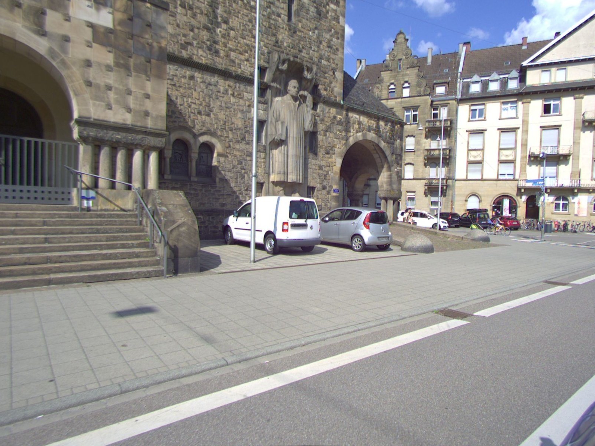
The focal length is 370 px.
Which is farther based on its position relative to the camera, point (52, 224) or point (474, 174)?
point (474, 174)

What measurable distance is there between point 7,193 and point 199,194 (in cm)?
656

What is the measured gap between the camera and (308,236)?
11.9m

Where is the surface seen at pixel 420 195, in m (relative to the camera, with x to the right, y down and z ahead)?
(16.25, -3.51, 47.94)

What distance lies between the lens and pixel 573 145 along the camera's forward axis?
40.1 meters

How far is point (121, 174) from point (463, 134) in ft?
146

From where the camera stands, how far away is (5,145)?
9.12 m

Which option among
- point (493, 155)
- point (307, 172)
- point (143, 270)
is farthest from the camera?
point (493, 155)

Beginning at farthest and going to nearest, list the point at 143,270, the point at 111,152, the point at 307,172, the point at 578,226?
the point at 578,226 > the point at 307,172 > the point at 111,152 > the point at 143,270

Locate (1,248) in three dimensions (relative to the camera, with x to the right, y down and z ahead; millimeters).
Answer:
(-5546, 453, 7136)

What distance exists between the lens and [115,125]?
379 inches

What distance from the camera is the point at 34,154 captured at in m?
9.48

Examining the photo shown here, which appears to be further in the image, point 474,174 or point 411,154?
point 411,154

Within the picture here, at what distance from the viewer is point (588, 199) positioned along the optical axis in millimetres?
39557

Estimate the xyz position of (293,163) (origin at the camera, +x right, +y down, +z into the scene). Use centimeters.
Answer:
(-18, -264, 1703)

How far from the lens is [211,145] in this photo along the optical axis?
50.7 feet

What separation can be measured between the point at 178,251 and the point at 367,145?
16.4 metres

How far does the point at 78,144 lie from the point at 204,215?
18.8 ft

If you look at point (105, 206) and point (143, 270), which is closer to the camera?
point (143, 270)

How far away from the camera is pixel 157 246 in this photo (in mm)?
8488

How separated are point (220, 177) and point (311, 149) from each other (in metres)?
5.31

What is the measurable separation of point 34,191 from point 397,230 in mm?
16029

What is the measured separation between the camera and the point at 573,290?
7.94 meters
